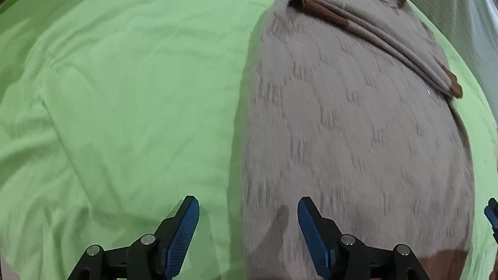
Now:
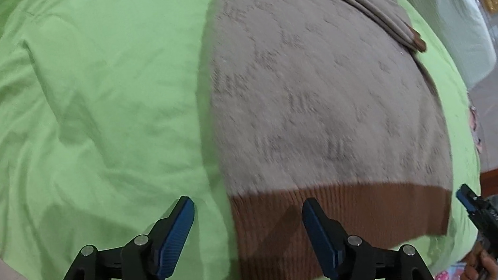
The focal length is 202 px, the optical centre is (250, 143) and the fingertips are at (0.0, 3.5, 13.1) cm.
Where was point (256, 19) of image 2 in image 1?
[294, 94]
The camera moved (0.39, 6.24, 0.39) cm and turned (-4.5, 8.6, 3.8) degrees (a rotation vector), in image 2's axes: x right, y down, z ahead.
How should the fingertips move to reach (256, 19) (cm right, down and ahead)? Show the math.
In image 1: (294, 94)
Lens distortion: too large to triangulate
Depth ≈ 17.5 cm
Right of the camera ≈ 0.5 cm
Down from the camera ≈ -12.5 cm
Offset = (right, down, depth) − fingertips = (0.5, -12.5, 17.5) − (0.0, 3.5, 13.1) = (0.5, -16.0, 4.4) cm
If I closed now, would that point be between the fingertips? no
